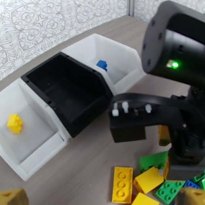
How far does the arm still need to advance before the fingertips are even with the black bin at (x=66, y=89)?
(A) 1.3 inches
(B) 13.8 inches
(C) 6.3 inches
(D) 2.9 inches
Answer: B
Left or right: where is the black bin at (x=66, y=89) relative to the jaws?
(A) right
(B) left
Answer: B
